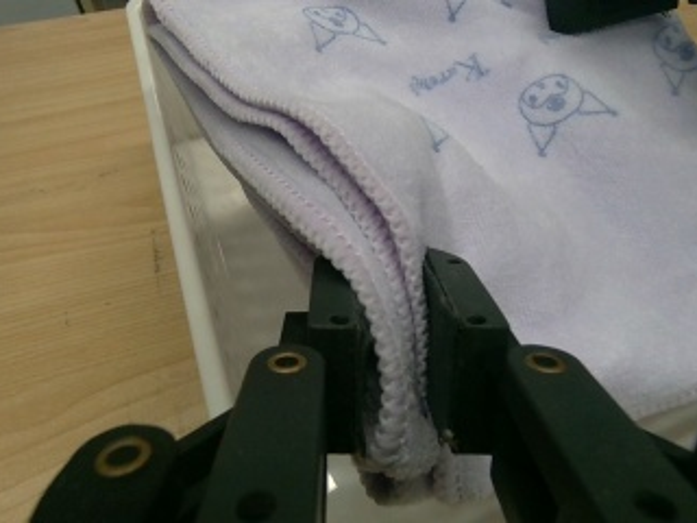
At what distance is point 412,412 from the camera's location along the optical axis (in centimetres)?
9.2

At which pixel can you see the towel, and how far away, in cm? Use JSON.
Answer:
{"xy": [571, 186], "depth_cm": 14.9}

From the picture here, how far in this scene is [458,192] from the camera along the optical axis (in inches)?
4.77

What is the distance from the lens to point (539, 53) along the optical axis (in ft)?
0.550

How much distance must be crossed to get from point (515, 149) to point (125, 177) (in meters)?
0.219

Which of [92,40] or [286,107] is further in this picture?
[92,40]

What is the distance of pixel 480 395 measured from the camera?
0.078 metres

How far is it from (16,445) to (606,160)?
0.780 ft

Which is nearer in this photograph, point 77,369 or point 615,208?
point 615,208

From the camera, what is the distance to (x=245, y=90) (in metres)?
0.108

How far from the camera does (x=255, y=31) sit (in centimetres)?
13.8

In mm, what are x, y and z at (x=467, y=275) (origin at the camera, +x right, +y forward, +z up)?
(23, 92, -3)

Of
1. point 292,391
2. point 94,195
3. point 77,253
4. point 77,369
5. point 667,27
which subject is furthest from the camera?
point 94,195

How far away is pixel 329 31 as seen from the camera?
153 millimetres

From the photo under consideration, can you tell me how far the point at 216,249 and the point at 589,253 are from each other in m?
0.170

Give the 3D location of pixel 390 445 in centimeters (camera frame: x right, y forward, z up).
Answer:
(0.8, 8.9, -3.5)

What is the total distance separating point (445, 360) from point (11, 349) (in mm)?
206

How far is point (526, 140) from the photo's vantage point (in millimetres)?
153
